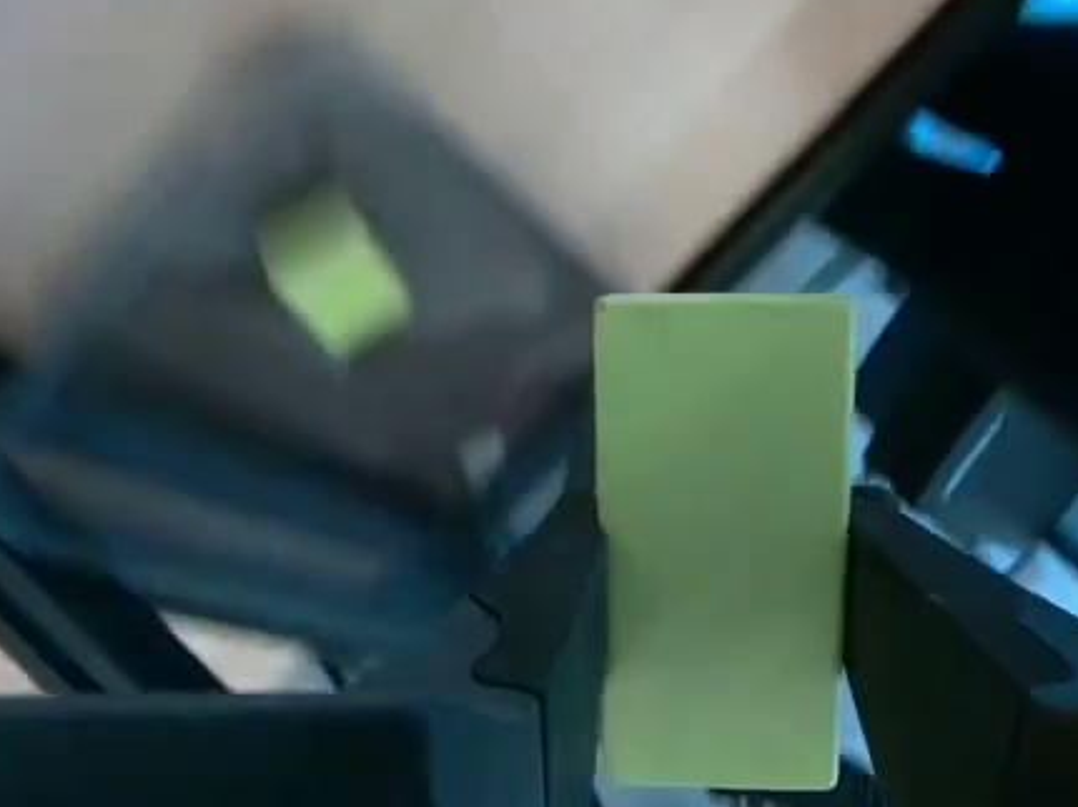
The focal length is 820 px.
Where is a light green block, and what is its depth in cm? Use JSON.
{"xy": [720, 367], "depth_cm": 9.0}
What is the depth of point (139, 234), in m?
0.227
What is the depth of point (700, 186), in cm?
31.5
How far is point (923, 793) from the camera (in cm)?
7.0
